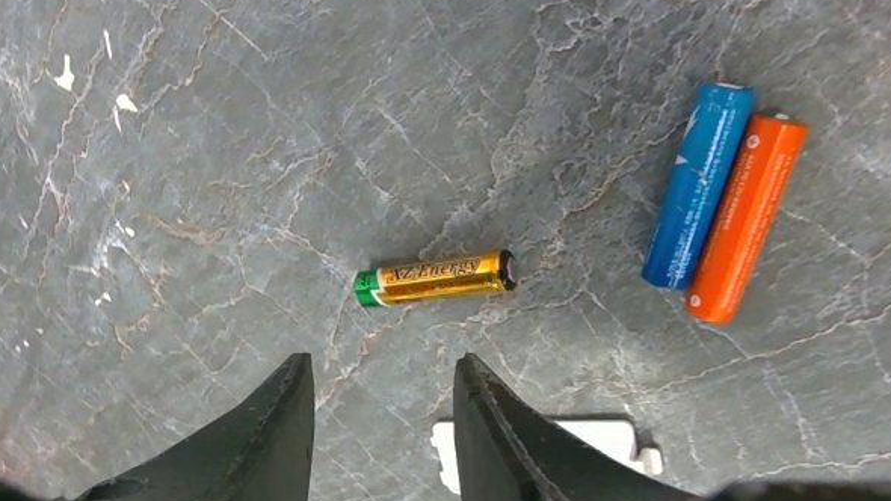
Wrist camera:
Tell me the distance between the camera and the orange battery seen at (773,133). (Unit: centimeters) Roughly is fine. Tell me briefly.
Roughly 12 cm.
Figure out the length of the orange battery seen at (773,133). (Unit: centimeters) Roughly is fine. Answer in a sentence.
It measures roughly 4 cm.
